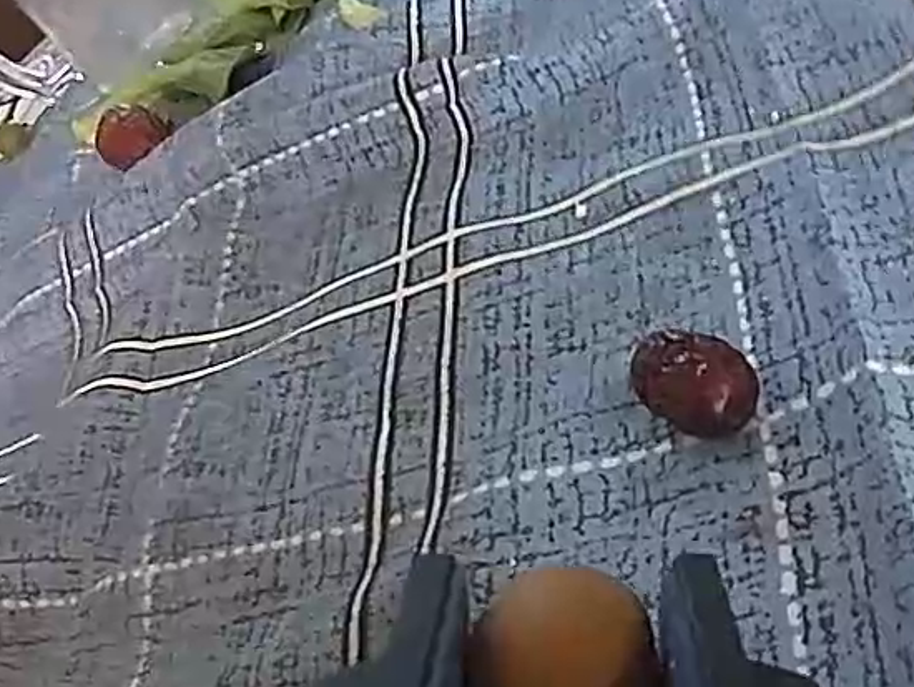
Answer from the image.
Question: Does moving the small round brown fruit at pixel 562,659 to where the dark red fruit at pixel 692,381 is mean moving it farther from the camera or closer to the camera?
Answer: farther

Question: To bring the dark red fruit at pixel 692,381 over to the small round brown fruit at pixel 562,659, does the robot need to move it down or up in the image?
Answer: down

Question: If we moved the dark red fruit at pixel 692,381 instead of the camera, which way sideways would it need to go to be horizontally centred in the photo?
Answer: left

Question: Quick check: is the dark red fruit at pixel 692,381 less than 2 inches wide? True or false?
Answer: true

